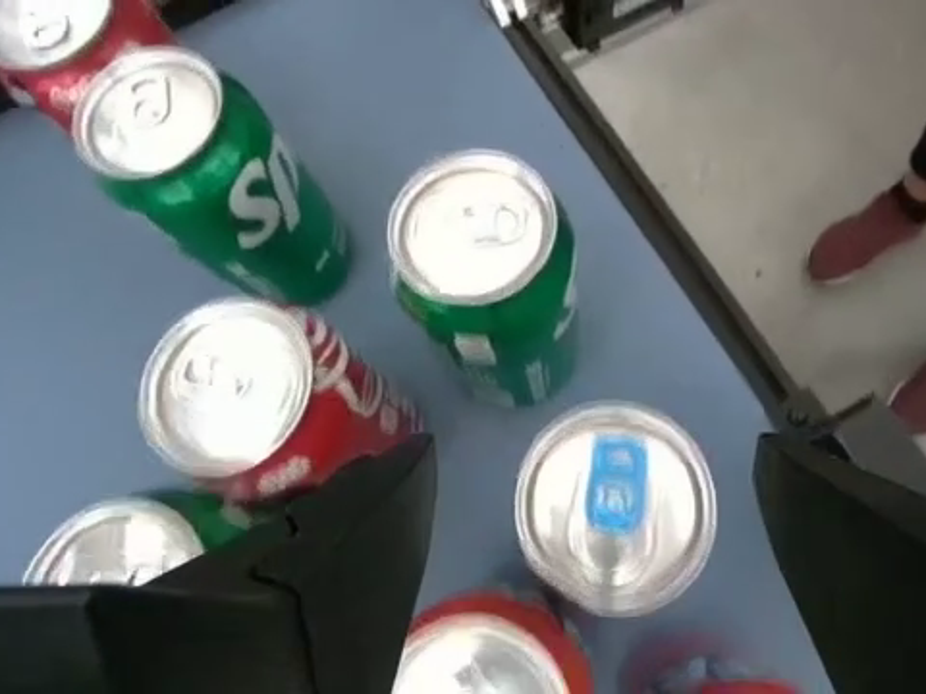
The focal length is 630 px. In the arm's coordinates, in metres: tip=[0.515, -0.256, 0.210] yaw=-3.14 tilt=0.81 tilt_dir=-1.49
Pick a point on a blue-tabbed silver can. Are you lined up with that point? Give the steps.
Blue-tabbed silver can: pixel (614, 506)
Where the gripper would land, going straight down: (597, 523)
Gap right in the picture ≈ 0.004 m
Gap up in the picture ≈ 0.004 m
Picture right, in the arm's axes = (cos(yaw), sin(yaw)) = (cos(-3.14), sin(-3.14)) = (-1.000, -0.002)
Picture up, in the arm's axes = (-sin(yaw), cos(yaw)) = (0.002, -1.000)
Move = gap right · picture right + gap up · picture up = 0.004 · (-1.000, -0.002) + 0.004 · (0.002, -1.000) = (-0.004, -0.004) m
Target = tip + move = (0.515, -0.256) + (-0.004, -0.004) = (0.511, -0.260) m
Length of the move = √((-0.004)² + (-0.004)²) = 0.006 m
Lined up (within 0.02 m)? 0.006 < 0.02, so yes
